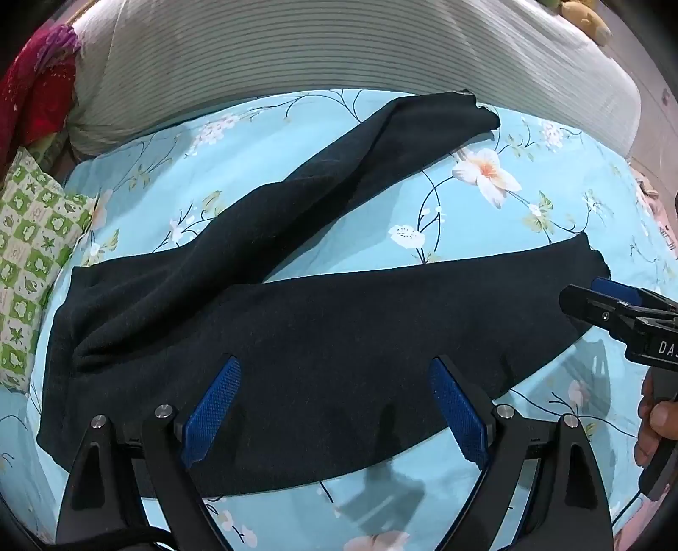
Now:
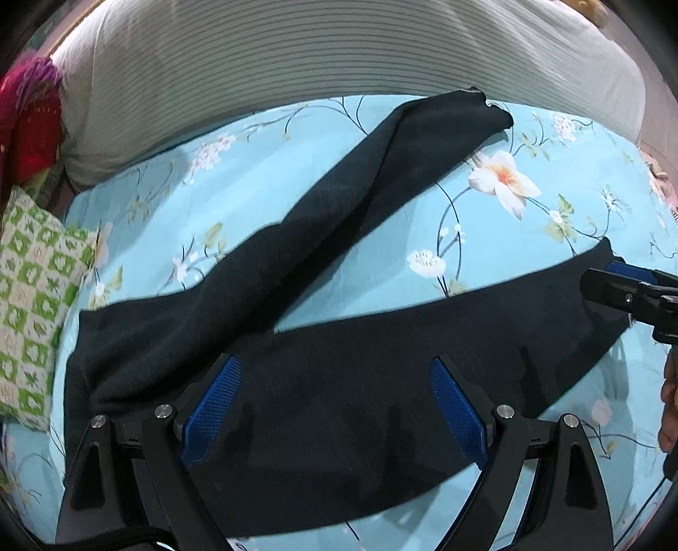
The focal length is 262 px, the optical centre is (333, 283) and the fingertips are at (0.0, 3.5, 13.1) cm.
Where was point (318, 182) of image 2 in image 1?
[313, 156]
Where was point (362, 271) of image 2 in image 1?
[347, 238]
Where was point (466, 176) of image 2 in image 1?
[450, 167]
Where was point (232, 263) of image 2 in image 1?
[231, 215]
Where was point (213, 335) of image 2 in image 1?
[203, 283]
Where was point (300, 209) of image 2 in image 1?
[297, 174]
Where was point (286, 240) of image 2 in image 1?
[284, 195]
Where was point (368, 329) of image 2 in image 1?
[351, 288]
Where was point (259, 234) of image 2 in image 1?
[259, 189]
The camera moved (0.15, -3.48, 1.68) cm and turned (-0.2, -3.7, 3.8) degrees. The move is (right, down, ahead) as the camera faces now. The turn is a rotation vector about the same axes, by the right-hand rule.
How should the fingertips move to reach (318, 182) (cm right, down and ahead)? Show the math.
Match in image 1: (313, 156)
Lens distortion: too large to triangulate
Depth ≈ 22.7 cm
Right of the camera ≈ -1.4 cm
Down from the camera ≈ -9.3 cm
From the fingertips = (right, down, depth) − fingertips = (-1.4, -9.3, 22.7) − (0.0, 3.5, 13.1) = (-1.4, -12.8, 9.6) cm
Between the fingers? no
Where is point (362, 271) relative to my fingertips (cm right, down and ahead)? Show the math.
Match in image 1: (347, 238)
Lens distortion: small
Corrected for the turn = (347, 238) rotated by (0.2, 3.7, -3.8) degrees = (361, 235)
Parallax in y = 235 − 271 = -36 px
Pixels from centre = 235 − 283 = -48 px
Depth = (focal length × move down − pixels from centre × move ahead) / parallax = (262 × (-3.48) − (-48) × 1.68) / (-36) = (-911.76 − (-80.64)) / (-36) = -831.12 / (-36) = 23.1 cm
Right of the camera = (x − centre x) × depth / focal length = (362 − 333) × 23.1 / 262 = 2.6 cm
Down from the camera = (y − centre y) × depth / focal length = (271 − 283) × 23.1 / 262 = -1.1 cm
From the fingertips = (right, down, depth) − fingertips = (2.6, -1.1, 23.1) − (0.0, 3.5, 13.1) = (2.6, -4.6, 10.0) cm
Between the fingers? no
